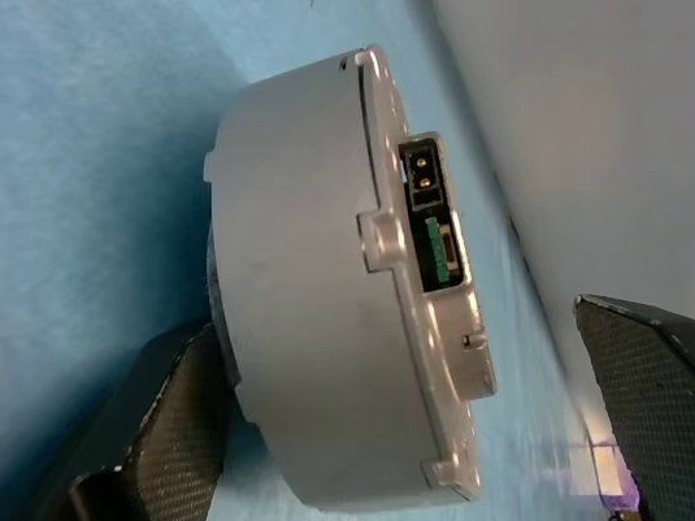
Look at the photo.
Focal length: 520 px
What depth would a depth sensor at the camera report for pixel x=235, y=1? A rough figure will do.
Maybe 14 centimeters.

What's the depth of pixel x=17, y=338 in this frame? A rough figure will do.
7 centimeters or so.

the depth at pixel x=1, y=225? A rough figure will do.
Around 7 centimeters.

